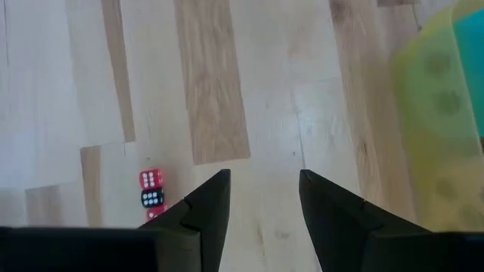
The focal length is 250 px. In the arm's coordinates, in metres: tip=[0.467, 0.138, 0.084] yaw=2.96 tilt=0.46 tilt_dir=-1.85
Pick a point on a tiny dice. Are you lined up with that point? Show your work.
Tiny dice: pixel (150, 176)
Where the gripper would land: (251, 172)
Offset right in the picture ≈ -0.078 m
Offset up in the picture ≈ -0.002 m
Picture right, in the arm's axes = (cos(yaw), sin(yaw)) = (cos(2.96), sin(2.96)) = (-0.984, 0.181)
Picture up, in the arm's axes = (-sin(yaw), cos(yaw)) = (-0.181, -0.984)
Move = offset right × picture right + offset up × picture up = -0.078 × (-0.984, 0.181) + (-0.002) × (-0.181, -0.984) = (0.077, -0.012) m
Target = tip + move = (0.467, 0.138) + (0.077, -0.012) = (0.544, 0.126) m
Distance to move = √(0.077² + (-0.012)²) = 0.078 m
Lined up (within 0.02 m)? 0.078 ≥ 0.02, so no
